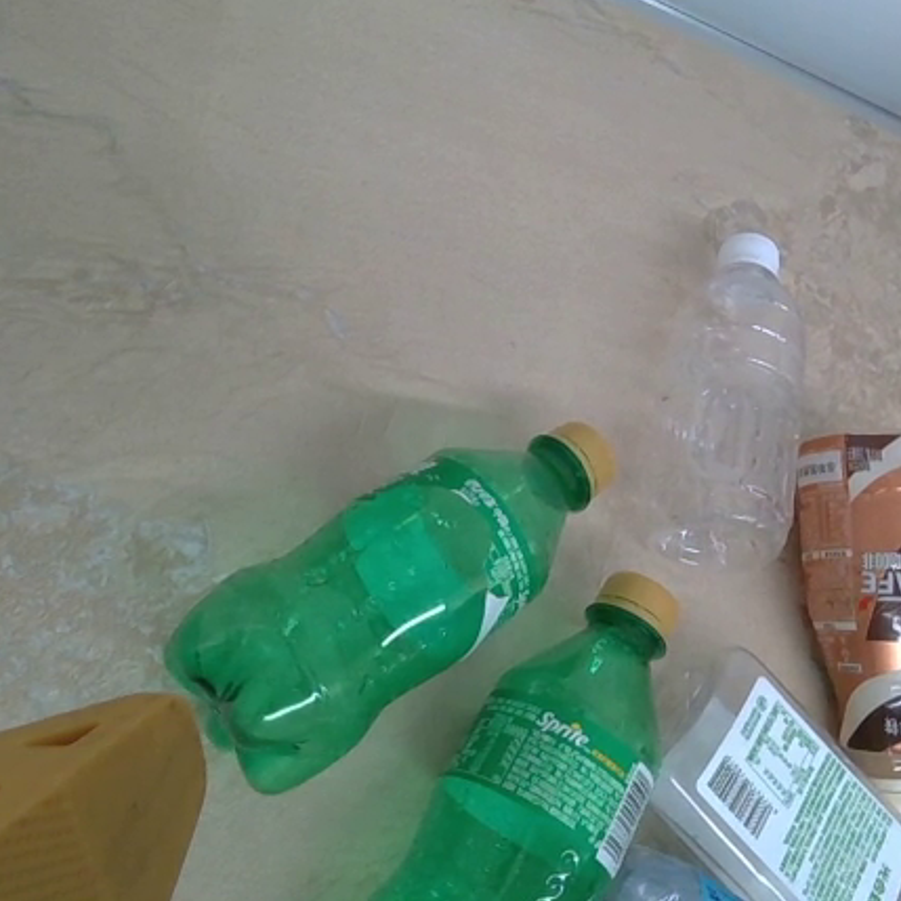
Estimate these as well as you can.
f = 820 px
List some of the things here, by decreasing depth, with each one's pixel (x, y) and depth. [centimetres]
clear plastic bottle: [719, 488]; 31.2 cm
green plastic bottle: [292, 658]; 22.0 cm

